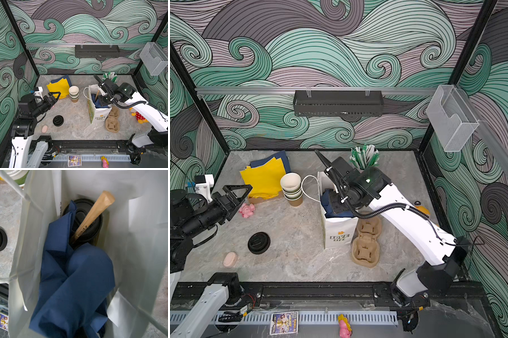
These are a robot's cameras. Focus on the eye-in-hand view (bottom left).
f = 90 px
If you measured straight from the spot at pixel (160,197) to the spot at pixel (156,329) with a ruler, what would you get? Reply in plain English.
Around 44.0 cm, point to point.
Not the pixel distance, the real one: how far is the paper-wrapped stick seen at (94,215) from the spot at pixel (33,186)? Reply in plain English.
~7.5 cm
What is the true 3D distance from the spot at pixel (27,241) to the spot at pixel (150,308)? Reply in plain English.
I'd say 12.9 cm.
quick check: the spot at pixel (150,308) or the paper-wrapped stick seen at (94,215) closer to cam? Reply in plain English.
That would be the spot at pixel (150,308).
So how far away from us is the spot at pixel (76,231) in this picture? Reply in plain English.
I'd estimate 16.9 cm.
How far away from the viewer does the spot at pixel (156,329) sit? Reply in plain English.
37.5 cm.
